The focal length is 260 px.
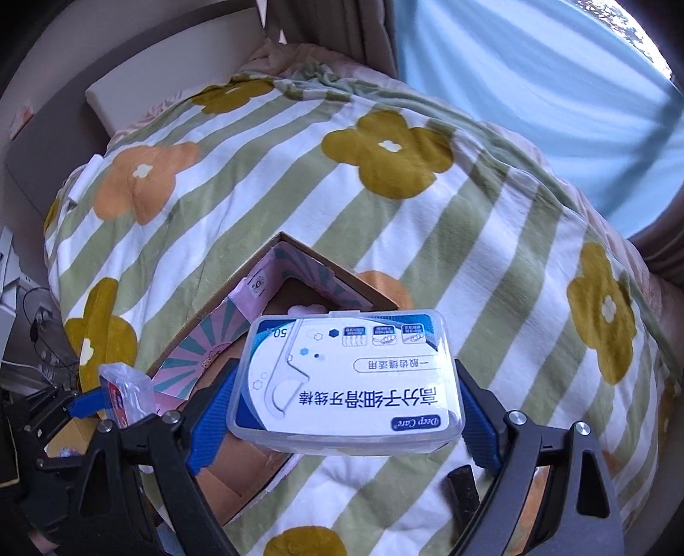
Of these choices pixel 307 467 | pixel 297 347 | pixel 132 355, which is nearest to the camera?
pixel 297 347

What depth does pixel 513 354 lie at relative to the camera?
330 mm

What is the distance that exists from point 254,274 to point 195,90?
75.2 centimetres

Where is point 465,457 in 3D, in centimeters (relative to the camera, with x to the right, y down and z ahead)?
(17.3, 23.2, 28.4)

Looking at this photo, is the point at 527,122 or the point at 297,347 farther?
the point at 527,122

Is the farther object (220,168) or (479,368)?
(220,168)

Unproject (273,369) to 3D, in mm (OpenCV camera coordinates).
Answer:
(-27, 30, 96)

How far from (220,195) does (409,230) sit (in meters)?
0.350

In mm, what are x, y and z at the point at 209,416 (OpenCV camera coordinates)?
(-47, 44, 76)

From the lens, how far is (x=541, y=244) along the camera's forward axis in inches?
15.24

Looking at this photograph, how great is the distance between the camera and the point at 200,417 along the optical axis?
7.2 centimetres

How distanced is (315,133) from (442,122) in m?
0.285

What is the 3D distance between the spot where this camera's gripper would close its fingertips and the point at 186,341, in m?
0.218

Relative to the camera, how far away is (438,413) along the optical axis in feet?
0.253

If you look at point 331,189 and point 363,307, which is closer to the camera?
point 363,307

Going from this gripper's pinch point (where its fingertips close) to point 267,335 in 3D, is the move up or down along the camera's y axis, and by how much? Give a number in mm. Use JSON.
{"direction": "up", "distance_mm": 18}

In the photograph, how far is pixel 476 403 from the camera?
79 millimetres

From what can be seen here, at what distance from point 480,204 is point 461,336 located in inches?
9.88

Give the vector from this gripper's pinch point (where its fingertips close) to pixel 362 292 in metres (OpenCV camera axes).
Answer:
(0.021, -0.036, 0.159)

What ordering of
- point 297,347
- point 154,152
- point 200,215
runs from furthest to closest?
1. point 154,152
2. point 200,215
3. point 297,347

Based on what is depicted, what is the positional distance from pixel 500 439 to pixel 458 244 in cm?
36.9

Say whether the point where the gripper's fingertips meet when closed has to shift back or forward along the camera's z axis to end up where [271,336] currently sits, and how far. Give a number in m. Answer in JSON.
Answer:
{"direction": "back", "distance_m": 0.023}

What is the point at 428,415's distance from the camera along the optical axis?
0.253 ft

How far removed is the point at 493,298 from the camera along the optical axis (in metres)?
0.357

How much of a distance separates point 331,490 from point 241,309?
0.265 m

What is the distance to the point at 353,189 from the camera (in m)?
0.421

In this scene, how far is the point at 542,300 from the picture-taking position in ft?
1.071
